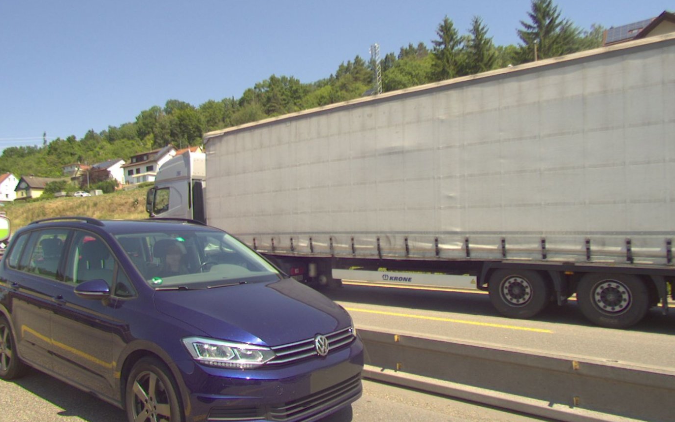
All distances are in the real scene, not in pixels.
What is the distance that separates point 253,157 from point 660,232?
26.1 feet

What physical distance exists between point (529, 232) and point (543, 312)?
1.35m

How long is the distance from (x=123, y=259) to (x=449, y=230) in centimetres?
552

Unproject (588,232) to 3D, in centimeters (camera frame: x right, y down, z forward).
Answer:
(365, 31, 759)

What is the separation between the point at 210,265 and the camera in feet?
16.8

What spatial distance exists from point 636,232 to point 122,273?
6.87 metres

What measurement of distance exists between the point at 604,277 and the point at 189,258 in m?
6.07

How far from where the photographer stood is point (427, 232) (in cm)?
902

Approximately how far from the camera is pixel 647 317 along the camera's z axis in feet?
25.2

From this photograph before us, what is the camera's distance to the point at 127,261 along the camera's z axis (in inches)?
220

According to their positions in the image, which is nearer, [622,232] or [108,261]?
[108,261]

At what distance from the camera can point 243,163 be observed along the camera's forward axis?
11.9 metres

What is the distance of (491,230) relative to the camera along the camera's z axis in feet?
27.5

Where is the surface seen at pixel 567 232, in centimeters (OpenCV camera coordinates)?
(343, 32, 774)

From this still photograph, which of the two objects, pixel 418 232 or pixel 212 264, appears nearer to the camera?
pixel 212 264

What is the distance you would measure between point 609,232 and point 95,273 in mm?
6850

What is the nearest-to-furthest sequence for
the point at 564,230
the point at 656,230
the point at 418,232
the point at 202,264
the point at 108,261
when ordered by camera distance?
the point at 202,264, the point at 108,261, the point at 656,230, the point at 564,230, the point at 418,232

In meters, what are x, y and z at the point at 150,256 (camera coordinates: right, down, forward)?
(-2.32, 0.54, 5.87)

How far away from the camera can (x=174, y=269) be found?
4.80 metres

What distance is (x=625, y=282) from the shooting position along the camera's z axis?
7640mm

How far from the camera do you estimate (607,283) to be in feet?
25.5

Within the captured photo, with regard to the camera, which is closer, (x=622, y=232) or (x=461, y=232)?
(x=622, y=232)

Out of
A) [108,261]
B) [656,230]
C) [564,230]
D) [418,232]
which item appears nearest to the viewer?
[108,261]
